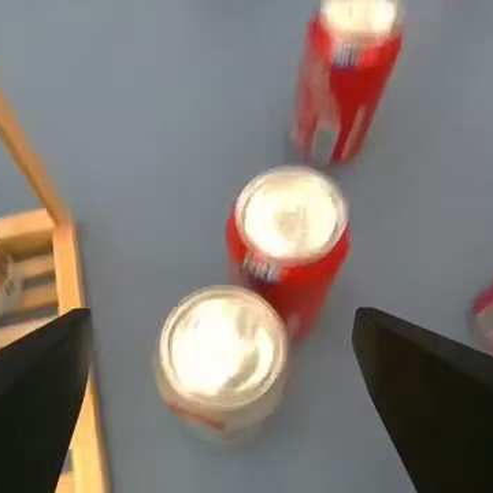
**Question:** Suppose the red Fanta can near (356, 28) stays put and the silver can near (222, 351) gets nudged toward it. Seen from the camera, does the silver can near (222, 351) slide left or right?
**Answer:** Right

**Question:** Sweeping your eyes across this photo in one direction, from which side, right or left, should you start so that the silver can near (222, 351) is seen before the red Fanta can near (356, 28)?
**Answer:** Left

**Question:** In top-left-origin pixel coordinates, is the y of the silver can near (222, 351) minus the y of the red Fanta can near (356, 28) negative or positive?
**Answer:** Positive

